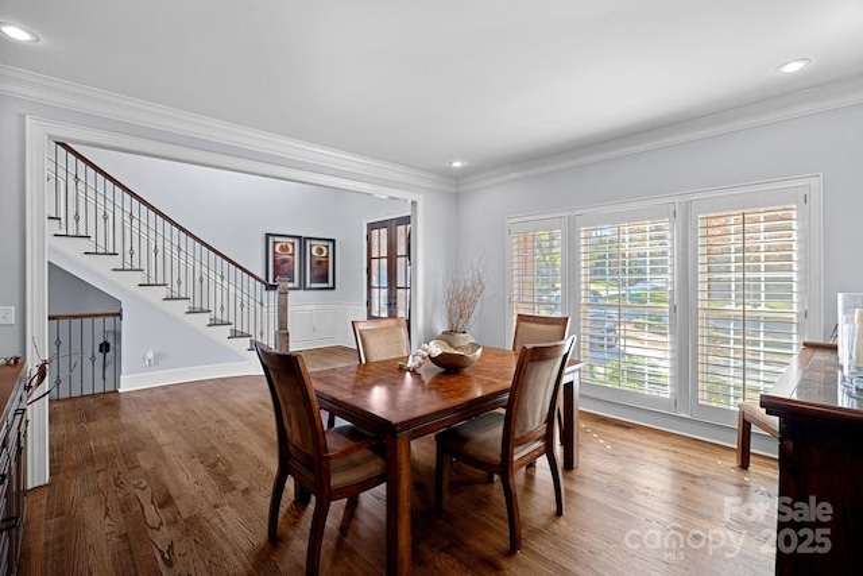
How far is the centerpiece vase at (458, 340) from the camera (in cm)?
400.4
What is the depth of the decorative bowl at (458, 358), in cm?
243.4
